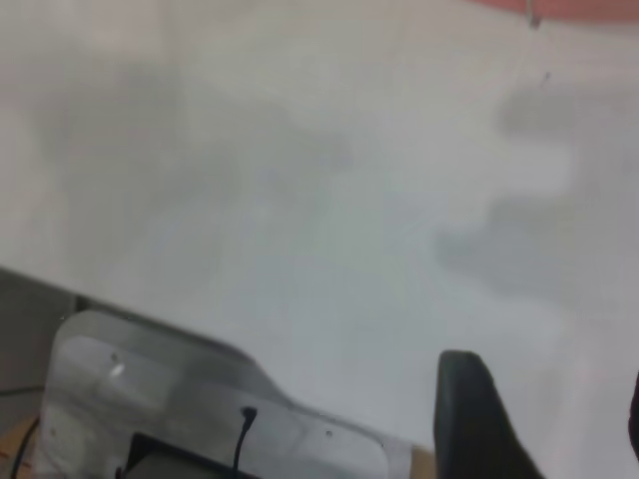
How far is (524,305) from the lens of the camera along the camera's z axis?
365 millimetres

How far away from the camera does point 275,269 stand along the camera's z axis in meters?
0.401

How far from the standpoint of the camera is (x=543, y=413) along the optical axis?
14.67 inches

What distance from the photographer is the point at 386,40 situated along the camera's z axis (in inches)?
14.15

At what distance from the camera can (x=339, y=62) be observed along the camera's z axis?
1.208 ft

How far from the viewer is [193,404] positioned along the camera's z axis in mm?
437

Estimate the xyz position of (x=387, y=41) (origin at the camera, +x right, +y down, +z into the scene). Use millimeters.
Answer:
(43, -120, 359)

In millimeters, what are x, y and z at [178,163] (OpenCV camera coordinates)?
(-91, -54, 405)

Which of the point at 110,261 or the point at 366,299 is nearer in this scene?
the point at 366,299

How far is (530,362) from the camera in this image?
0.370m

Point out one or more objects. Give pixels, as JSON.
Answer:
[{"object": "rack wire", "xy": [531, 15]}, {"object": "pink plate", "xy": [578, 9]}]

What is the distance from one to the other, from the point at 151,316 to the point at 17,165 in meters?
0.145

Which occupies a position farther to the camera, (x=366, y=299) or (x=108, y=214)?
(x=108, y=214)

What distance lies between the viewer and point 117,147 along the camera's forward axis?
16.30 inches

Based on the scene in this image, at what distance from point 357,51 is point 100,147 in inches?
7.34

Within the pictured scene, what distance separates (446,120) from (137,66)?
0.203m

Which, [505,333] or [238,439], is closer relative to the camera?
[505,333]

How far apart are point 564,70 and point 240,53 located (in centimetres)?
19.1
